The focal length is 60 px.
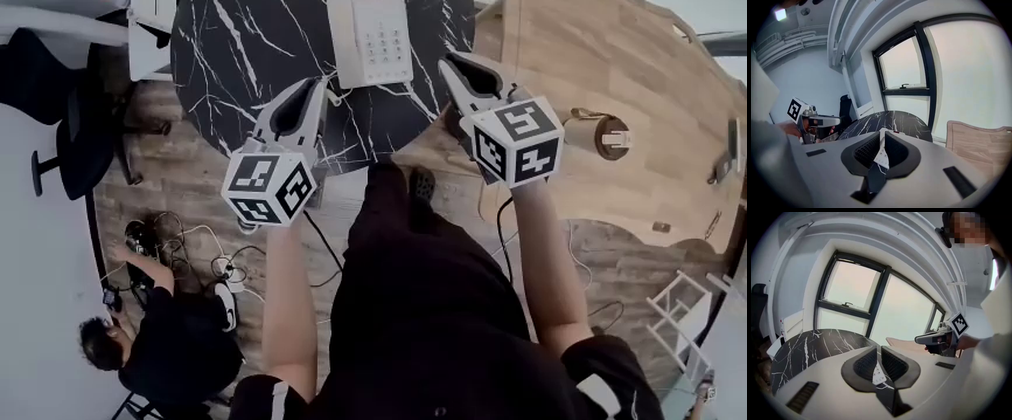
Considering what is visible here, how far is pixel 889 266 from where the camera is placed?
843 millimetres

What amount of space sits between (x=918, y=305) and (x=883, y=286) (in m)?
0.914

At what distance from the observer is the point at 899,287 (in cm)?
105.6

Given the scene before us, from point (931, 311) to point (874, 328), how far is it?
63.51 inches

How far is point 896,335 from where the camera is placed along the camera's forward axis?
1.246 metres

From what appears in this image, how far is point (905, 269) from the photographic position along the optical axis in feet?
2.510

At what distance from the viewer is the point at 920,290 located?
114.0 centimetres

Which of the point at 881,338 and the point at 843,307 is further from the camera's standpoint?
the point at 881,338

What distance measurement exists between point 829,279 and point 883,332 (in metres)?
1.289

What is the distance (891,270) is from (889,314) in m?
0.788

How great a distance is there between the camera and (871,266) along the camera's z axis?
797mm

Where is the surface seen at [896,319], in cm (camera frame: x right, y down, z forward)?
(29.9, 7.8, 116.3)

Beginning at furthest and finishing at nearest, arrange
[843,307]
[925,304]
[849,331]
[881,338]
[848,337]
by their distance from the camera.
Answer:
[925,304]
[881,338]
[849,331]
[843,307]
[848,337]

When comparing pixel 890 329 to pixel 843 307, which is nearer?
pixel 843 307

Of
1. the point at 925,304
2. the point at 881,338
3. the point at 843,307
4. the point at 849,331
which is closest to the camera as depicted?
the point at 843,307

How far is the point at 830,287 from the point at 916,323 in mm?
1859

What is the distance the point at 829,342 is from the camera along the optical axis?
0.366 meters

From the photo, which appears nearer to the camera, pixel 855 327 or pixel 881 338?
pixel 855 327

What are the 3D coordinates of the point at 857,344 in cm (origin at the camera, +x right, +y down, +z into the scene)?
(-19.6, 24.5, 47.6)

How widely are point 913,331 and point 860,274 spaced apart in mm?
1599

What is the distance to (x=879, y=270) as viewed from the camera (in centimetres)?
84.3

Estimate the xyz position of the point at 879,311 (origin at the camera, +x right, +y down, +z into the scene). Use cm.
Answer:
(-2.7, -7.8, 104.3)

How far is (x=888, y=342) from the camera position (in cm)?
64.9
